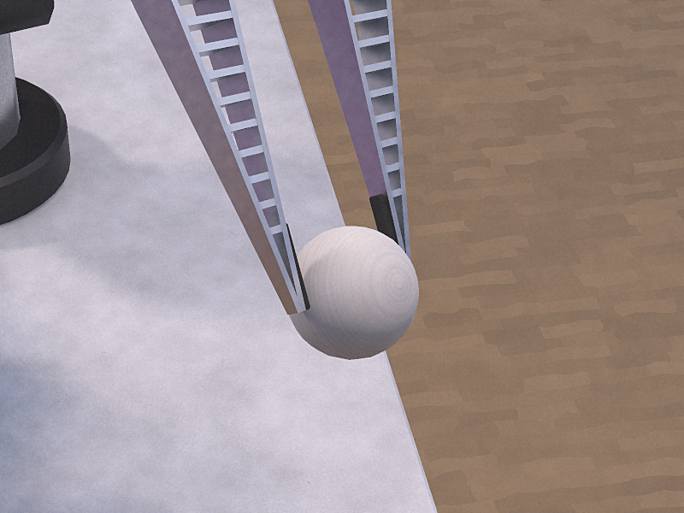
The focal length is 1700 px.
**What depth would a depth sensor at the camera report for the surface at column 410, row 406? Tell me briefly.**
About 7.3 feet.

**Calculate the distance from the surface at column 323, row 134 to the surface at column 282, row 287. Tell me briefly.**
It's about 7.2 feet.

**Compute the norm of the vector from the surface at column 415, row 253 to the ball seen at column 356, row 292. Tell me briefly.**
6.4 feet

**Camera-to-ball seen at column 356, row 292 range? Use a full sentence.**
The ball seen at column 356, row 292 sits about 1.7 feet away.

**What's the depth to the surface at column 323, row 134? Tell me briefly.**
About 8.9 feet from the camera.

